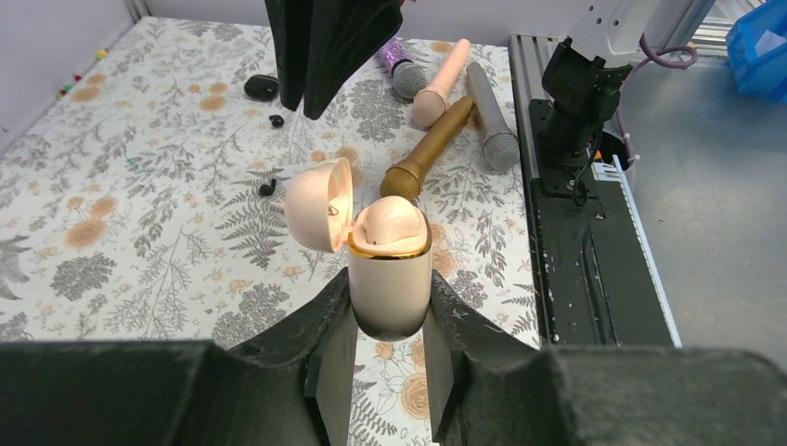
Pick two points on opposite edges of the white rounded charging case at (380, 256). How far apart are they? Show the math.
Physical size ~ 5.0 cm
Edges: (315, 167), (424, 315)
Size in pixels = sqrt((424 - 315)**2 + (315 - 167)**2) = 184 px
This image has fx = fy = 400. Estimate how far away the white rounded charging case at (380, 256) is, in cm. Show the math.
Distance = focal length * physical size / size in pixels = 400 * 5.0 / 184 = 10.9 cm
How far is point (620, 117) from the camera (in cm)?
60.8
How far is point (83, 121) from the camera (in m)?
0.58
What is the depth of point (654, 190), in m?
0.53
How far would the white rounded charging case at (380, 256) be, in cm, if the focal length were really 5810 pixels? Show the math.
Distance = focal length * physical size / size in pixels = 5810 * 5.0 / 184 = 157.9 cm
